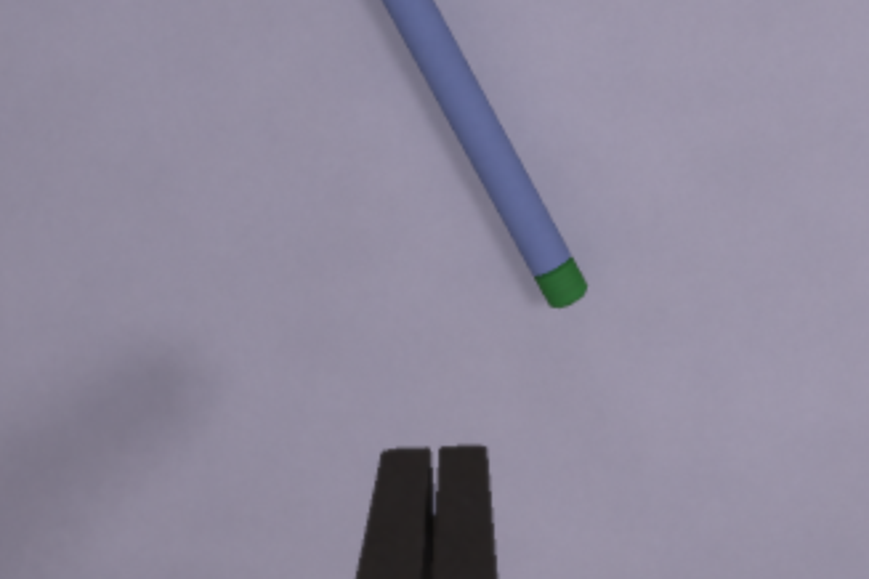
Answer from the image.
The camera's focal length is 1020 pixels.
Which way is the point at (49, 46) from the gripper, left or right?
Left
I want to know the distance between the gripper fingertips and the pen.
8.6 centimetres
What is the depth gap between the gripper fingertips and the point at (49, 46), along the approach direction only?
11.0 centimetres
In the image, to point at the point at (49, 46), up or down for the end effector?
Up
